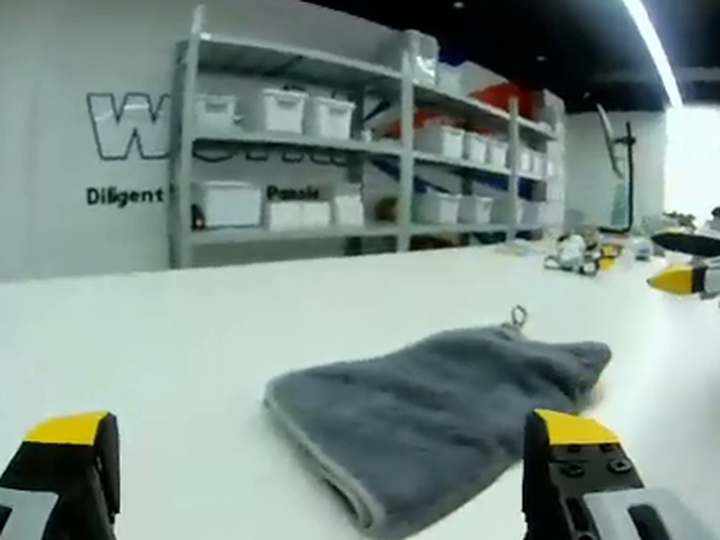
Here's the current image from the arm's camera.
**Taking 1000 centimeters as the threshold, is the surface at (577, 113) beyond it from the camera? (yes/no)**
no

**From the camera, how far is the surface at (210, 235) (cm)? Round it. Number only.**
193

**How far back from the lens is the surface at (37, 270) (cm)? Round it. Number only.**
172

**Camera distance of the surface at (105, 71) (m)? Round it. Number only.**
1.77

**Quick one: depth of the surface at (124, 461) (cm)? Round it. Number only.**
20

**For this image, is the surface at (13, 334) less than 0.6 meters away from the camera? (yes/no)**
yes

